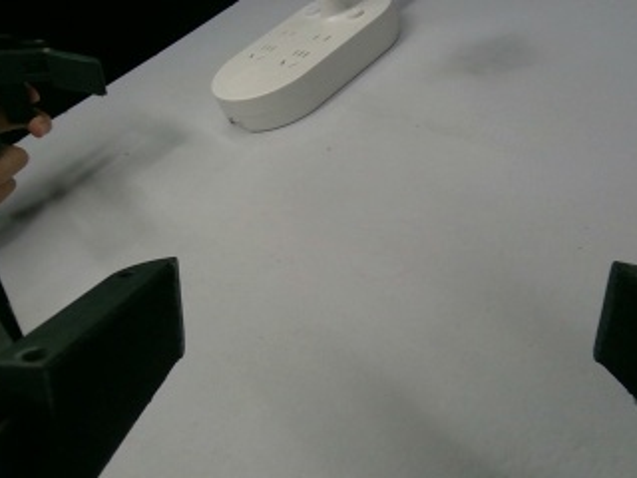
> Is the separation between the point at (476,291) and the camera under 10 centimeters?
no
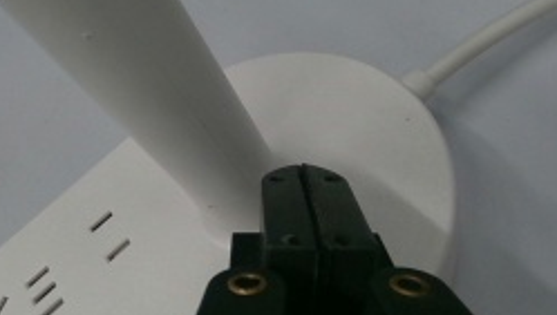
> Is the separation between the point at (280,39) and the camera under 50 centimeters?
yes
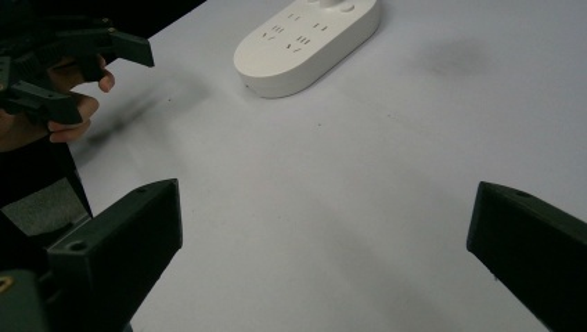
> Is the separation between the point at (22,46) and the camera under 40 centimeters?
yes
